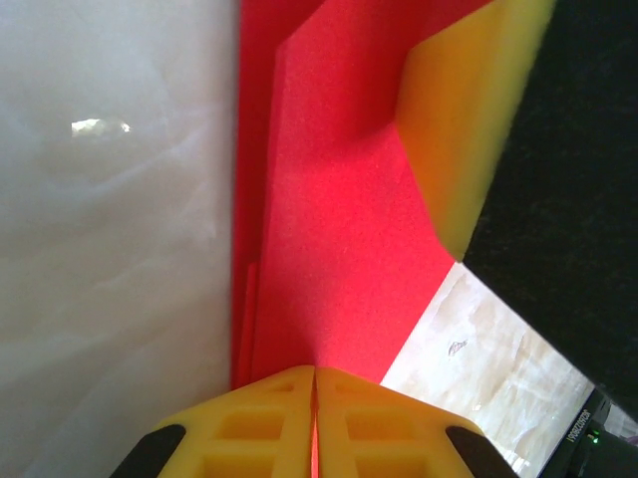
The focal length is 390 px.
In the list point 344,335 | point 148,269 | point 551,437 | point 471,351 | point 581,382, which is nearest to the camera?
point 148,269

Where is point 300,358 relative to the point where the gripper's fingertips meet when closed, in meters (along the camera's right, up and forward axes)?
(-0.004, 0.007, 0.000)

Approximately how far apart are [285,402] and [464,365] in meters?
0.112

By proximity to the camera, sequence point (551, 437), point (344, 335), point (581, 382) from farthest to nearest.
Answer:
1. point (581, 382)
2. point (551, 437)
3. point (344, 335)

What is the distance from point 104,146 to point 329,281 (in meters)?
0.055

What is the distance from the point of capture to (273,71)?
0.228 feet

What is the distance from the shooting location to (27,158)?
5.1 centimetres

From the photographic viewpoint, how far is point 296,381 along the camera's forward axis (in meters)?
0.081

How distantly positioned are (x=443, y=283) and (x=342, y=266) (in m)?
0.052

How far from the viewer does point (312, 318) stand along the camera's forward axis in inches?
3.65

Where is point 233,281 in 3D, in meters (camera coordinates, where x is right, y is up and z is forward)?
(-0.015, -0.008, 0.076)

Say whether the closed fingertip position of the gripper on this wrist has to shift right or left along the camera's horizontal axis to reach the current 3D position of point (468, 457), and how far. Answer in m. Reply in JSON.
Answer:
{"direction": "right", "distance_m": 0.022}

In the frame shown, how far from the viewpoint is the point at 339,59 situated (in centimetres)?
7.6

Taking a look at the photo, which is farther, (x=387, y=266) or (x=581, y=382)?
(x=581, y=382)

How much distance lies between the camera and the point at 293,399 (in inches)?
2.88

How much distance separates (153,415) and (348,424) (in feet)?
0.119

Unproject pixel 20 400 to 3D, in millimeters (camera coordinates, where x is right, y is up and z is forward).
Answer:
(-44, -24, 58)

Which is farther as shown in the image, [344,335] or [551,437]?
[551,437]

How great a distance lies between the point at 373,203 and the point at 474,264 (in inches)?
1.73

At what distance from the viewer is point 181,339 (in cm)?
7.3

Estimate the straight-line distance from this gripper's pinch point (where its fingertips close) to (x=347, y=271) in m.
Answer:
0.028

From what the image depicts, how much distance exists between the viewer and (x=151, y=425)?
0.073 meters

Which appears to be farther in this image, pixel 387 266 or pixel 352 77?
pixel 387 266

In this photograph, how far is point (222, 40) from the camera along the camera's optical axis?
6.4 cm

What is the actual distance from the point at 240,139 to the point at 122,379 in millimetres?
47

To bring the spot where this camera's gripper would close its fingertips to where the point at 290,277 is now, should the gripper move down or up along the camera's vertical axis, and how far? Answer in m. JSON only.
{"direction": "up", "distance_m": 0.027}

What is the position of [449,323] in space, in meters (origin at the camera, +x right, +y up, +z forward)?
(0.049, -0.029, 0.141)
